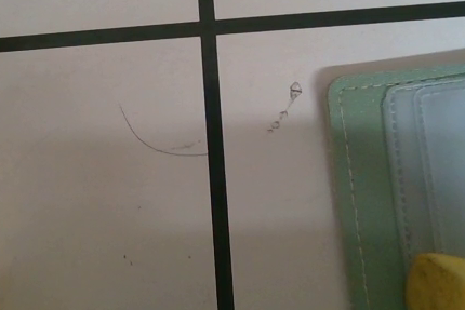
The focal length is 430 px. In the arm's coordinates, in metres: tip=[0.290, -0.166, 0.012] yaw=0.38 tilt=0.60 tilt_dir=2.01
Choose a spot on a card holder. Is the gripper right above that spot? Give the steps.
Card holder: pixel (372, 213)
Going straight down, the gripper lands at: (199, 266)
Offset right in the image: about 0.040 m
Offset up in the image: about 0.012 m
Image right, in the arm's axes = (cos(yaw), sin(yaw)) = (cos(0.38), sin(0.38)) = (0.929, 0.371)
Image up, in the arm's axes = (-sin(yaw), cos(yaw)) = (-0.371, 0.929)
Move = offset right * image right + offset up * image up = 0.040 * (0.929, 0.371) + 0.012 * (-0.371, 0.929) = (0.033, 0.026) m
Goal = tip + move = (0.290, -0.166) + (0.033, 0.026) = (0.323, -0.140) m
Distance to move = sqrt(0.033^2 + 0.026^2) = 0.042 m
Lined up (within 0.02 m)? 0.042 >= 0.02, so no
